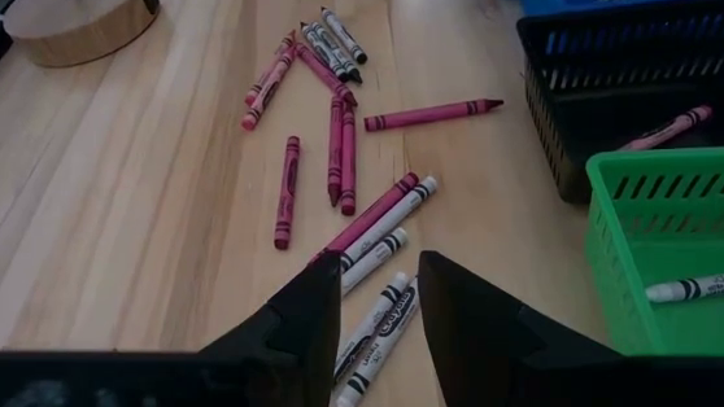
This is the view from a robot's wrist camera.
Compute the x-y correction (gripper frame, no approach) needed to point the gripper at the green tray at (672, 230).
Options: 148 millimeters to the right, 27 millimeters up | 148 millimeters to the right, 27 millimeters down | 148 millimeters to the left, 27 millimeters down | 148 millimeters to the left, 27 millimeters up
148 millimeters to the right, 27 millimeters down
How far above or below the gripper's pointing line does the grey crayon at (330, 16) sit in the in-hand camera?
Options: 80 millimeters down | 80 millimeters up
80 millimeters up
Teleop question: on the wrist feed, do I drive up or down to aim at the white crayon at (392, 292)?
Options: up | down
down
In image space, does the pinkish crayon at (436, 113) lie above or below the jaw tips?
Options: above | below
above
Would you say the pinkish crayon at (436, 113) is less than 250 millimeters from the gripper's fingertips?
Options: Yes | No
Yes
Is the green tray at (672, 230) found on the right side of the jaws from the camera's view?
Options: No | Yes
Yes
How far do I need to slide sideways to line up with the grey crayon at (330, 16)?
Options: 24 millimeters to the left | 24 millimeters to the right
24 millimeters to the left
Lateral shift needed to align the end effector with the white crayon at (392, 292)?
13 millimeters to the right
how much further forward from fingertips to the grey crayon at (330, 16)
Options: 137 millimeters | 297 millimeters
297 millimeters
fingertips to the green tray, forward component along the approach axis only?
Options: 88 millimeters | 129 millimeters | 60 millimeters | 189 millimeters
88 millimeters
